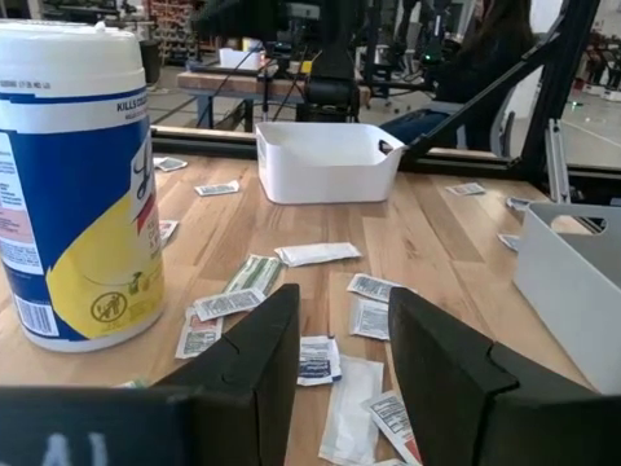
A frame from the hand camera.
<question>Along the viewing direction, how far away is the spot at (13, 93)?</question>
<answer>about 0.219 meters</answer>
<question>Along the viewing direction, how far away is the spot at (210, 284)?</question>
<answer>about 0.397 meters</answer>
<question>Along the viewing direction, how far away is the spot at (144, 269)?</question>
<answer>about 0.311 meters</answer>
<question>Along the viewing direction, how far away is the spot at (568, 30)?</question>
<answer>about 0.620 meters</answer>
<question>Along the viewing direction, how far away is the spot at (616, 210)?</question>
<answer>about 0.414 meters</answer>
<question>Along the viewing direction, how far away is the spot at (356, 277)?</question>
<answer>about 0.423 meters</answer>
